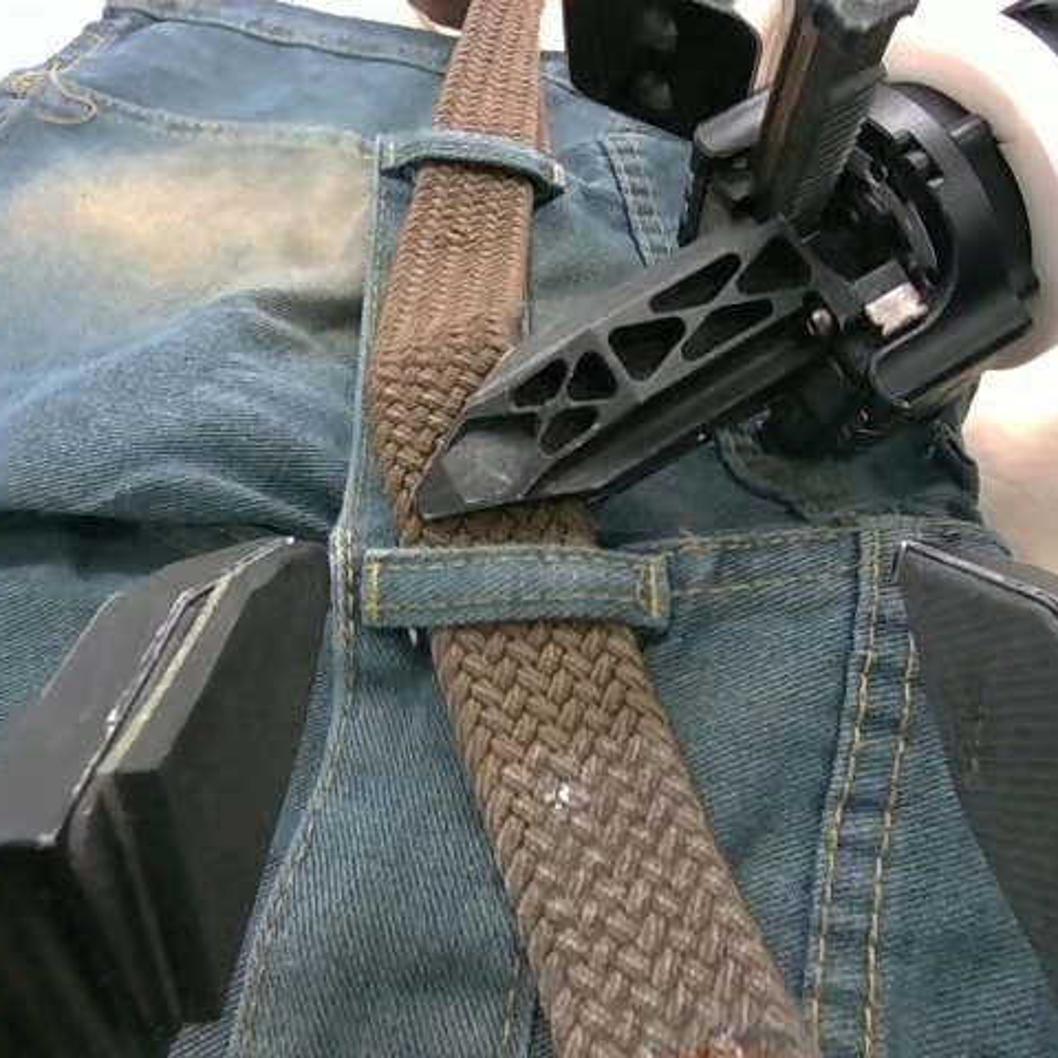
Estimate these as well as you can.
What would a ruler say the stitched denim strip @ (452, 585) is, lengthwise? Reply in plain English.

Somewhere around 4.3 centimetres.

The brown braided belt vs the stitched denim strip @ (452, 585), which is nearer the lens? Reply in plain English.

The brown braided belt is nearer.

